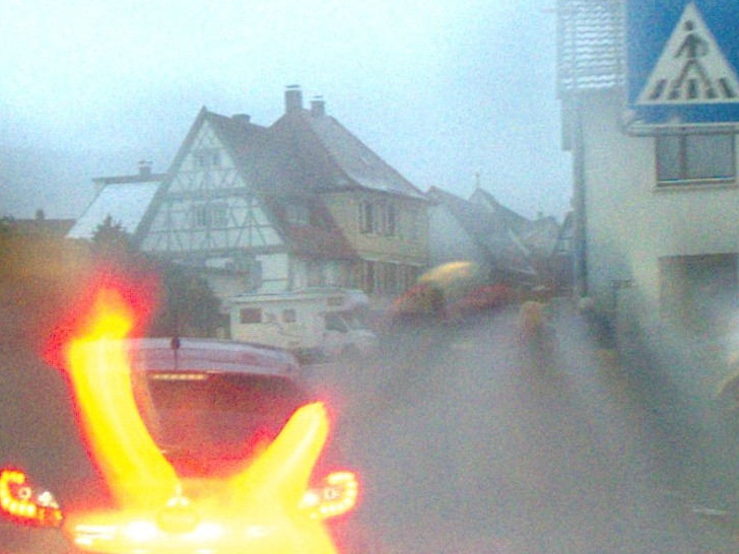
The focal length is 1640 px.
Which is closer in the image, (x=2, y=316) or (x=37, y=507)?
(x=37, y=507)

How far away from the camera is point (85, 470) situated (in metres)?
6.17

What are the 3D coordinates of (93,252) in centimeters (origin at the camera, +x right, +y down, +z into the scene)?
(-596, -51, 3507)

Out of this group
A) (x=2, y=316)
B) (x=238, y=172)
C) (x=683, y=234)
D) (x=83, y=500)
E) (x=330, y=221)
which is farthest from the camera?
(x=330, y=221)

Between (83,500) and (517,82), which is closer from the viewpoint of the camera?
(83,500)

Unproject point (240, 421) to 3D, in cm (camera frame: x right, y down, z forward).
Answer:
(-50, 53, 631)

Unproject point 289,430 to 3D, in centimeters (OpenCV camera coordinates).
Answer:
(-31, 57, 630)

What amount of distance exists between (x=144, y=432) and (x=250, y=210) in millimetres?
67424

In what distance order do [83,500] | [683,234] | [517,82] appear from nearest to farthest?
[83,500], [517,82], [683,234]

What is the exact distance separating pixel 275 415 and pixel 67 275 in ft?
89.9

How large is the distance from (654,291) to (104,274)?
11.7 metres

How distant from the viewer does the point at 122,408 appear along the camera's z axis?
249 inches

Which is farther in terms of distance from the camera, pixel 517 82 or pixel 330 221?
pixel 330 221

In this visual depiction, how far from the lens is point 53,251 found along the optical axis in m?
32.5

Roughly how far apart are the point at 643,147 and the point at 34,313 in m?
22.0

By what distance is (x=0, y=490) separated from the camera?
6089mm

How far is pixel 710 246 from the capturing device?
34.1m

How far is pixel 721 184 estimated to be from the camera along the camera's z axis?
3407 centimetres

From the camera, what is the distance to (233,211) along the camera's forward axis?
73579mm

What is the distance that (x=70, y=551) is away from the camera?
6116mm

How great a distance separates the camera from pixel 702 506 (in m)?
13.2

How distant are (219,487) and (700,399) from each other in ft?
50.2

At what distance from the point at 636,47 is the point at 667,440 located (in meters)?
10.6
